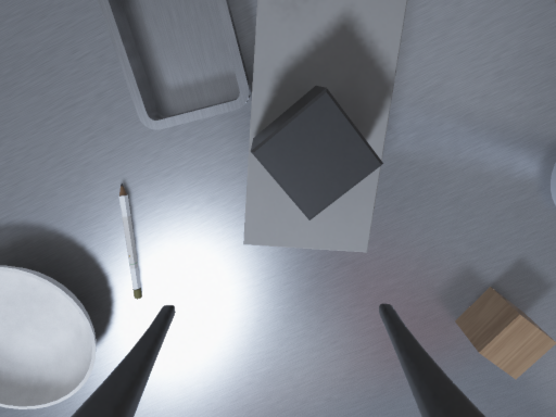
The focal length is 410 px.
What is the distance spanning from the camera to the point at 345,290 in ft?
1.23

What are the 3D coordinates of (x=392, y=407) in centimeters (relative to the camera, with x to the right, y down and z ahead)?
(11.7, 20.3, 41.7)

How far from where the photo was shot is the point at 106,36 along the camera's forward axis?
0.30m

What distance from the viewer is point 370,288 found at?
1.226 ft

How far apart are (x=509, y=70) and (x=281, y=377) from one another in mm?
336

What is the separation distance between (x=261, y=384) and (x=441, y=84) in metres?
0.32

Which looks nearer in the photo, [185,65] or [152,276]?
[185,65]

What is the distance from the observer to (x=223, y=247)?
1.172ft

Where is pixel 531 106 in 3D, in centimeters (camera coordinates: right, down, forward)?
(20.3, -8.1, 32.7)

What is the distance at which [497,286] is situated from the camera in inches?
14.82

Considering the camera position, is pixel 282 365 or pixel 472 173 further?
pixel 282 365

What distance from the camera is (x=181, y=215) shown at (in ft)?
1.14

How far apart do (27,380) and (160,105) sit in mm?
282

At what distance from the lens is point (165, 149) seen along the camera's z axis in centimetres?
33.0

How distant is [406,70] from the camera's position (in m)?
0.32

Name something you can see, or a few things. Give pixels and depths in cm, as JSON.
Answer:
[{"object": "box", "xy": [358, 81], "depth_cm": 23.4}, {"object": "bowl", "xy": [41, 340], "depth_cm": 37.7}, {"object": "cube", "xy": [315, 152], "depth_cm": 19.8}, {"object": "pencil", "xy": [130, 243], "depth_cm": 34.7}]

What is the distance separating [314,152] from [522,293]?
0.974 ft

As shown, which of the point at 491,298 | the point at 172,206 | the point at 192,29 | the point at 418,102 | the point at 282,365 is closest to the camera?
the point at 192,29
